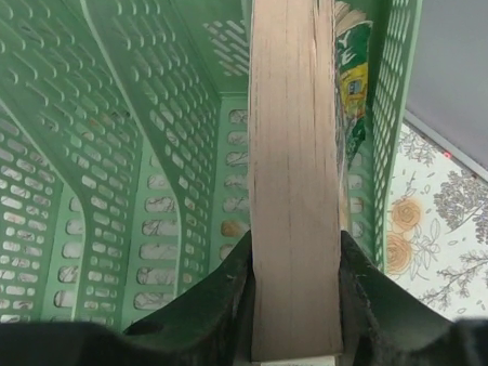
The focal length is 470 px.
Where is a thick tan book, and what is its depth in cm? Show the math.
Position in the image: (294, 186)
Opposite edges: (249, 143), (336, 141)
Span in pixels = sqrt((336 - 249)^2 + (143 - 141)^2) = 87 px
True span ≈ 2.3 cm
Distance from the camera = focal length * true span / span in pixels = 470 * 2.3 / 87 = 12.4 cm
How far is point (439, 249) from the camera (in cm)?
44.2
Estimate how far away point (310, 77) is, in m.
0.127
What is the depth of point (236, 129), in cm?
48.7
